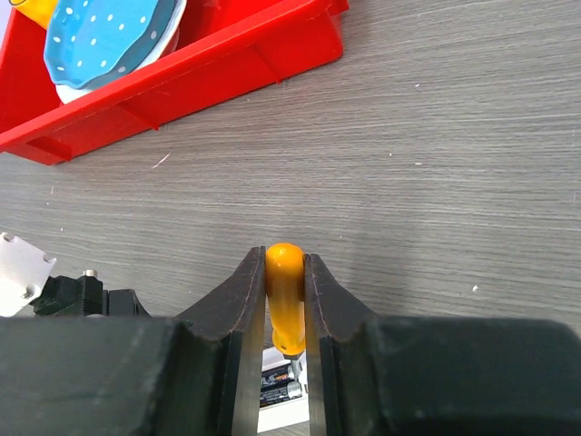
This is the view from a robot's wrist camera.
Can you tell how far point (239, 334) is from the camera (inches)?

Estimated at 2.6 inches.

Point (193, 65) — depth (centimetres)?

It's 27.7 centimetres away.

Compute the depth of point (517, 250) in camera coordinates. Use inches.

8.2 inches from the camera.

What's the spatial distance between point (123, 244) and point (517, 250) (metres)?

Approximately 0.340 metres.

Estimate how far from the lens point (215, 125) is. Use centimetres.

Roughly 34.7 centimetres.

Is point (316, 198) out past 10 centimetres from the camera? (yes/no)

Yes

